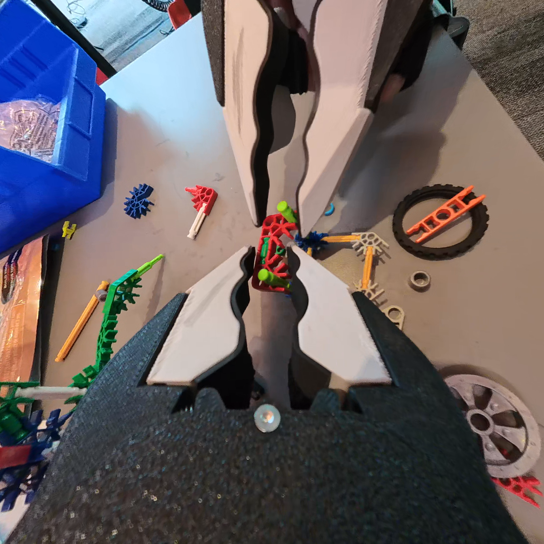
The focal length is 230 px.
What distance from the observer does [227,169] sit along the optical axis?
0.209m

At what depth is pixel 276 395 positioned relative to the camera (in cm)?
14.2

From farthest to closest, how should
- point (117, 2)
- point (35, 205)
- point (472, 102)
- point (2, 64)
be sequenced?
point (117, 2)
point (2, 64)
point (35, 205)
point (472, 102)

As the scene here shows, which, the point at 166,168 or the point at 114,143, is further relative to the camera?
the point at 114,143

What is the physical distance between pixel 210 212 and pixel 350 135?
0.138 metres

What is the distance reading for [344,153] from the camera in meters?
0.101

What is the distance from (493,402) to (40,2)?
1.523 meters

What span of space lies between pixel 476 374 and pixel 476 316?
0.093 ft

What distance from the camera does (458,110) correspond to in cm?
14.7

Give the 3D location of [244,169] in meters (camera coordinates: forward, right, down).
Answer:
(0.126, -0.015, -0.057)

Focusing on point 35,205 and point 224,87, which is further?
point 35,205

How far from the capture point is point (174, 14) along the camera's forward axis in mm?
1306

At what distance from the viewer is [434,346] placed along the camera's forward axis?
0.121 metres

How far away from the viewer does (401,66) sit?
94 mm

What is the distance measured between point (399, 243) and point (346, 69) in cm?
9.3

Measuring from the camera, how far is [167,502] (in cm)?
4.0

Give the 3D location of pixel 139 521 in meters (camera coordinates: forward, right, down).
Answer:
(0.038, -0.022, 0.042)

